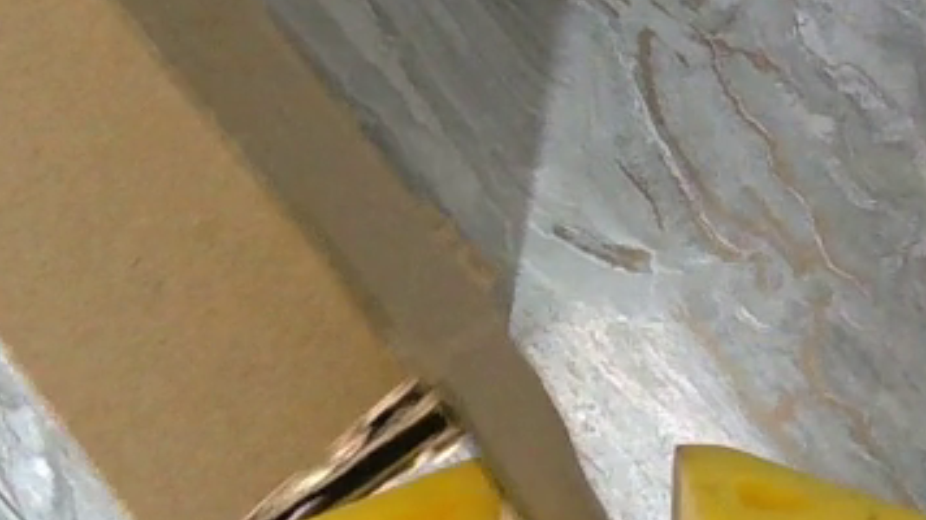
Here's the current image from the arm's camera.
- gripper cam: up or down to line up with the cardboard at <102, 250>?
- Aiming the end effector at the cardboard at <102, 250> requires, in the camera image, a move up.
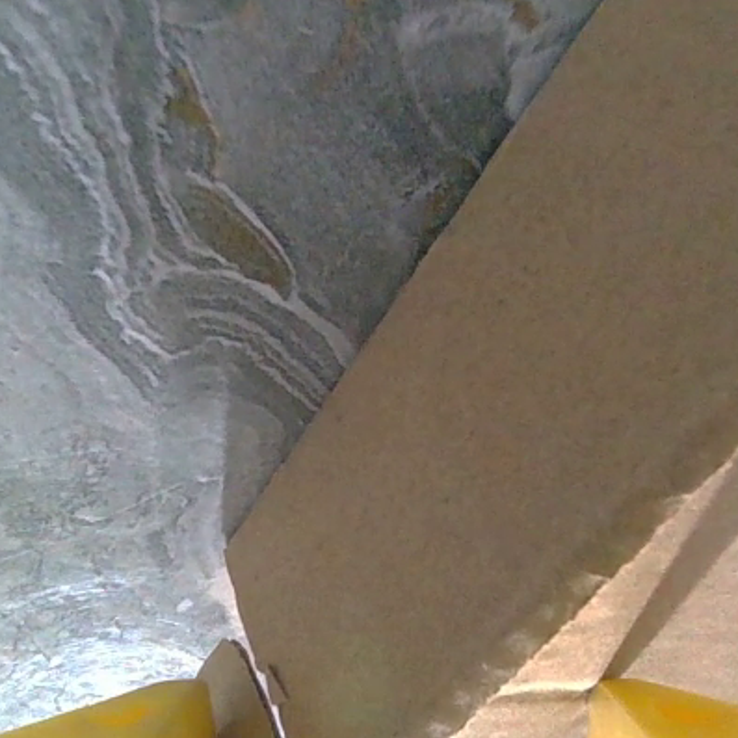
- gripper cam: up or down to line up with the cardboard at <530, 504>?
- Aiming the end effector at the cardboard at <530, 504> requires, in the camera image, a move up.
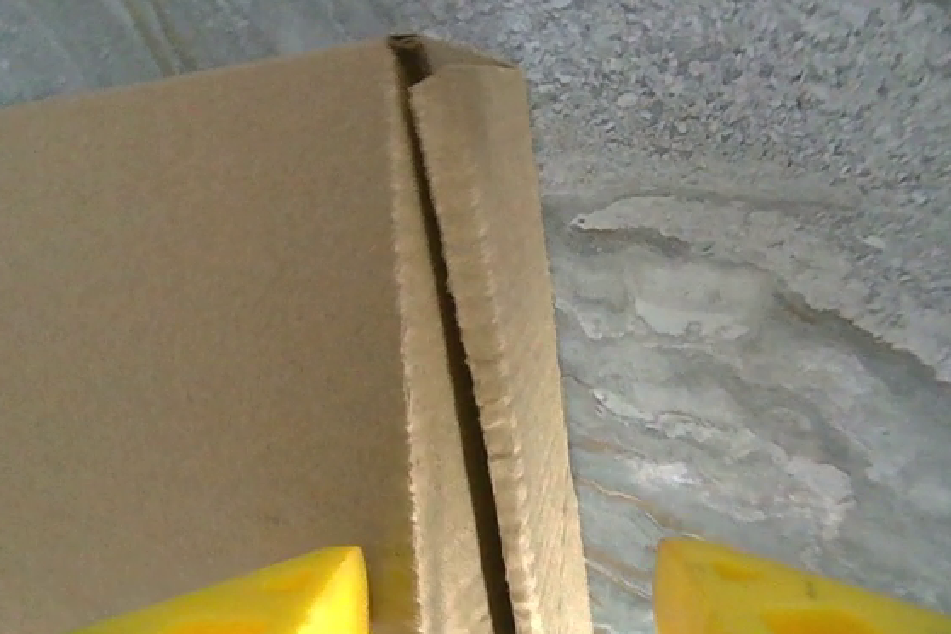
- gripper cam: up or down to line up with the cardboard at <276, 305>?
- Aiming the end effector at the cardboard requires, in the camera image, a move up.
